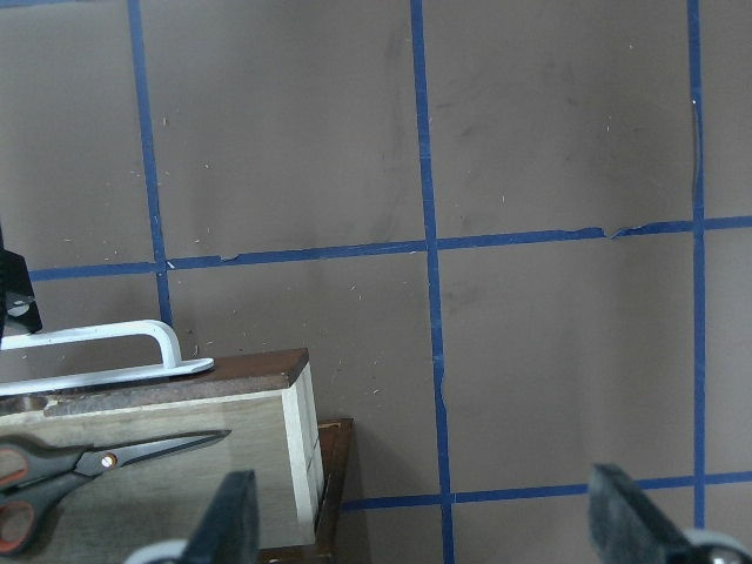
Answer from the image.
find the forward offset of the scissors at (45, 472) from the fingertips along the gripper's axis
In m, please.
0.164
Relative to my fingertips, how far to the side is the scissors at (45, 472), in m?
0.218 to the left
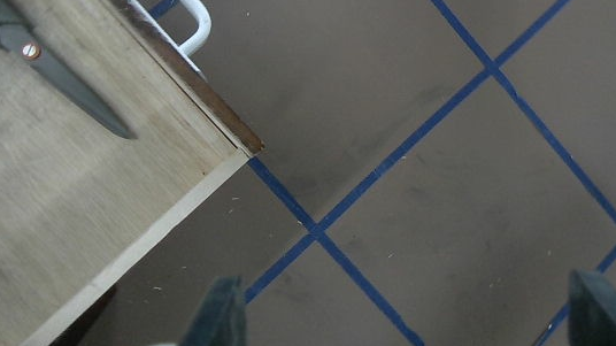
find the forward offset of the scissors from the fingertips along the gripper's axis
In m, please.
0.177
Relative to my fingertips, how far to the side is the scissors, in m?
0.232 to the left
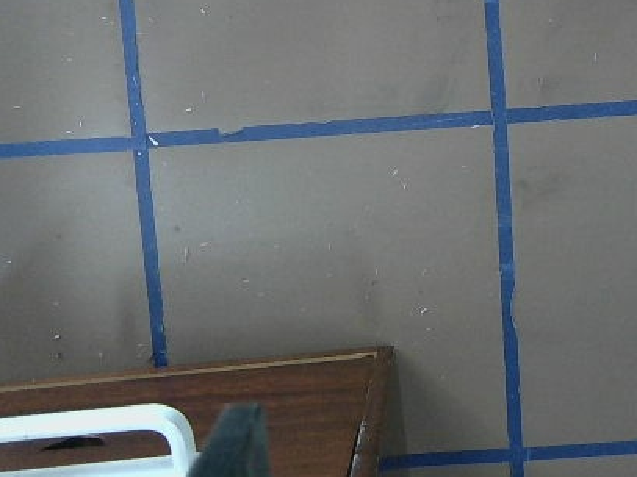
find the forward offset of the handle from the fingertips along the gripper's axis
In m, please.
0.197
Relative to my fingertips, how far to the side is the handle, in m?
0.149 to the left
